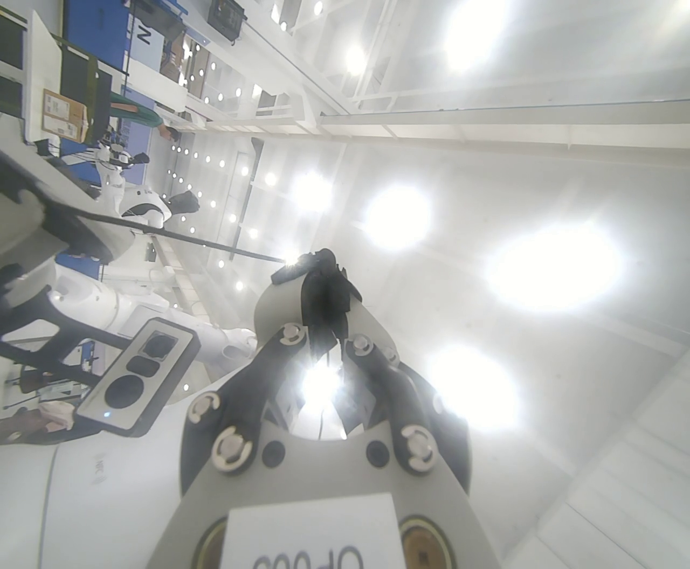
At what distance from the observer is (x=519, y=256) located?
1905mm

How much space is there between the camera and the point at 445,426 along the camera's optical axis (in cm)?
7.1

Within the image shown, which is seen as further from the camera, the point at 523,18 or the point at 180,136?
the point at 180,136

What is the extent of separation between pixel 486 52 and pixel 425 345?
120.28 inches

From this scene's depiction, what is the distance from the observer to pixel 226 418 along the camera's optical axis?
0.067 meters

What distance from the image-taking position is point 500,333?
7.110ft

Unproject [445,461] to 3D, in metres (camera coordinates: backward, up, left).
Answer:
(-0.064, -0.047, -0.030)

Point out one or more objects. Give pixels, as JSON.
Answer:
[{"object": "zip tie", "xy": [178, 237]}]

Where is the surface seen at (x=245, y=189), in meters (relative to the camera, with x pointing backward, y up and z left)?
(-5.553, 2.150, 1.992)

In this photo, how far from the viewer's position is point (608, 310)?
5.472 ft

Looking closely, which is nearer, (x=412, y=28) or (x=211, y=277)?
(x=412, y=28)

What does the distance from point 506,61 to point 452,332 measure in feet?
8.918

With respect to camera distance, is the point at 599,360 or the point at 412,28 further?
the point at 412,28

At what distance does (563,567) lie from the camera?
1.476 m

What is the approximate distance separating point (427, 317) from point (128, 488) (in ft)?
8.931

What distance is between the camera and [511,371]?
2.083m

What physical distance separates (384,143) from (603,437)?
10.333 feet

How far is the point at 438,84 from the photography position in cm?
266.2
